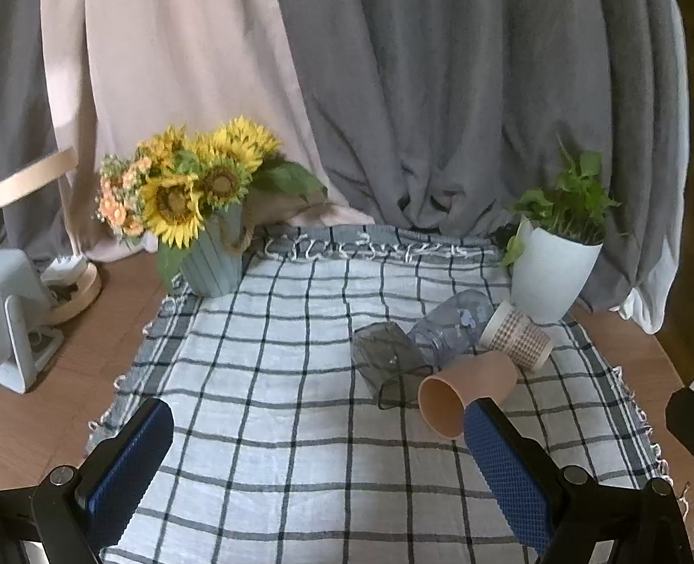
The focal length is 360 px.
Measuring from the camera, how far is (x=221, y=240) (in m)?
0.492

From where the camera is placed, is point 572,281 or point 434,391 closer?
point 434,391

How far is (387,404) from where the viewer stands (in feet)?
1.278

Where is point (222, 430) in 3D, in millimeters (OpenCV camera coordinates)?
(-136, 165, 352)

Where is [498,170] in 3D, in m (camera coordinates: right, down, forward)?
(0.263, -0.193, 0.551)

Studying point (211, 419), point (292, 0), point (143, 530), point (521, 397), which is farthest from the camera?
point (292, 0)

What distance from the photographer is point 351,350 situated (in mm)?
463

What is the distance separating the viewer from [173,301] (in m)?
0.537

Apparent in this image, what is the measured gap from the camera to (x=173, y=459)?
313 mm

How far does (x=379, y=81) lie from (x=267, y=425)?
0.495m

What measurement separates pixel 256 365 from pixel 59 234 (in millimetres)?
654

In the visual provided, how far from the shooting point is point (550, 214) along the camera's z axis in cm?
42.9

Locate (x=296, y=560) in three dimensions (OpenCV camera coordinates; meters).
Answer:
(-0.039, 0.245, 0.240)

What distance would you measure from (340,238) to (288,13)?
429mm

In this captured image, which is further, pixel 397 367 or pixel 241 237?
pixel 241 237

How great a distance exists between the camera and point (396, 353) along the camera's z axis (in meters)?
0.386

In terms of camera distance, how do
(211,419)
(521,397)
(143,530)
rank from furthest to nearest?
(521,397) > (211,419) > (143,530)

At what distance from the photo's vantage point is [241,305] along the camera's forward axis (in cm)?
53.1

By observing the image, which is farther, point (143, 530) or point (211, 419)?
point (211, 419)

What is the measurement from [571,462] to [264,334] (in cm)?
43.5

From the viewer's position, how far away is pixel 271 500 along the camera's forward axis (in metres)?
0.290

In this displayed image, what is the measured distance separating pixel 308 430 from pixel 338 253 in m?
0.360

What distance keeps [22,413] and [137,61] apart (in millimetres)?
586
